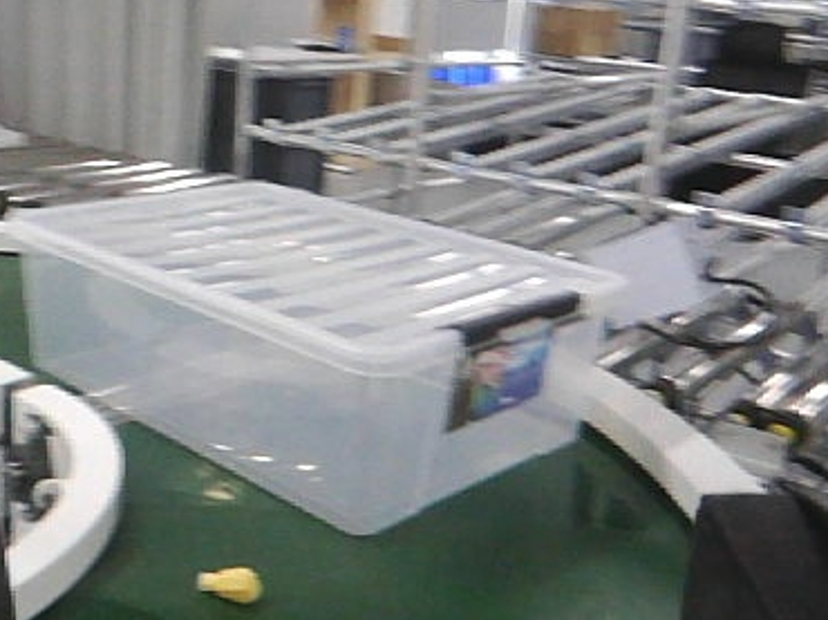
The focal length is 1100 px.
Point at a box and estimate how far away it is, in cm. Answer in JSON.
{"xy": [352, 354], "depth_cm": 86.3}
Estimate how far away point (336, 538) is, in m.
0.915
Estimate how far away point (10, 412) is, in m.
1.096
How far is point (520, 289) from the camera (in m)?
1.053
